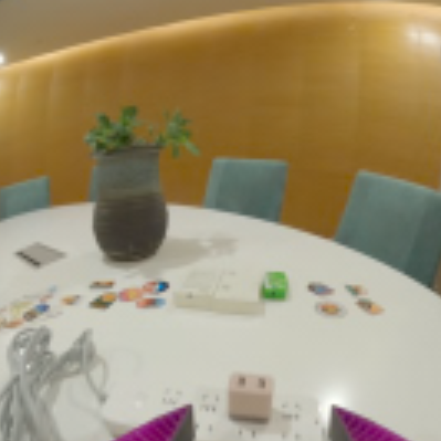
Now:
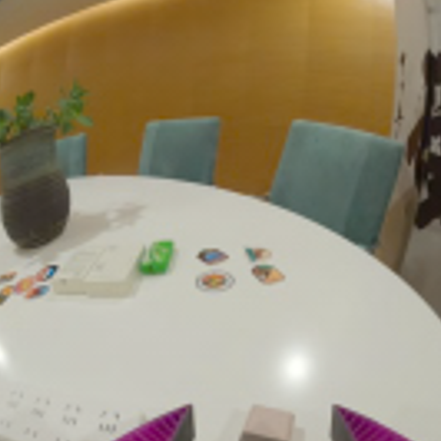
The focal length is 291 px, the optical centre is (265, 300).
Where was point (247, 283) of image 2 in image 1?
[356, 313]
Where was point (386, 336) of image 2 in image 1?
out of view
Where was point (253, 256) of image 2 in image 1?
[353, 292]
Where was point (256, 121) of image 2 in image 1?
[310, 166]
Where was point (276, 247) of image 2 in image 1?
[370, 285]
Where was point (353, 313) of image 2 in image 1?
[438, 339]
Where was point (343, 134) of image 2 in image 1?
[404, 187]
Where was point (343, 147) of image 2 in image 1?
[404, 200]
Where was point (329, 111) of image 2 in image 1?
[379, 160]
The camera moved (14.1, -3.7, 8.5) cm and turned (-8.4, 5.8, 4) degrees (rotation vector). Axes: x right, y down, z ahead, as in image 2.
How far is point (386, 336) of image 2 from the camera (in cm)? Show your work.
In image 1: out of view, so can't triangulate
Depth by eye: about 36.4 cm
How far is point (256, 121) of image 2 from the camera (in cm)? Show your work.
In image 1: (310, 166)
Lens distortion: too large to triangulate
Depth by eye: about 209.6 cm
